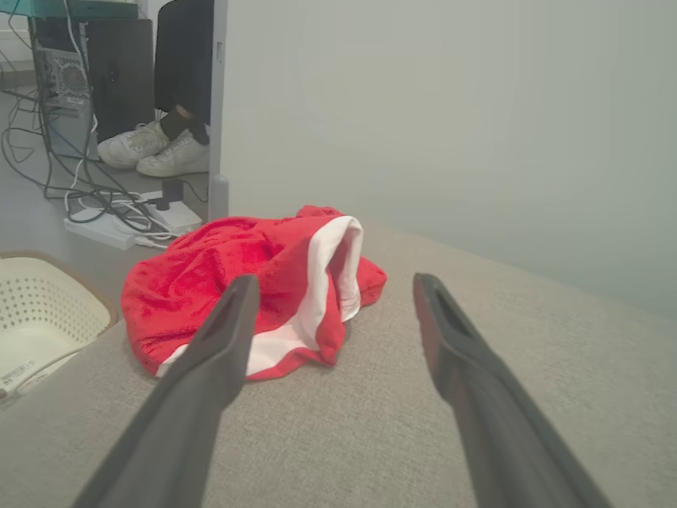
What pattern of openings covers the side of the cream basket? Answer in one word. Holes
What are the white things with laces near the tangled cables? A pair of shoes
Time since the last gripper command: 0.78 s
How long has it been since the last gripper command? 0.78 s
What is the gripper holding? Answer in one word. Nothing
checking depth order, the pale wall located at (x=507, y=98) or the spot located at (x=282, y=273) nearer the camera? The spot located at (x=282, y=273).
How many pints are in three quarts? Six pints
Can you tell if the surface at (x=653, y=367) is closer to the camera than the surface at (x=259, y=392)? no
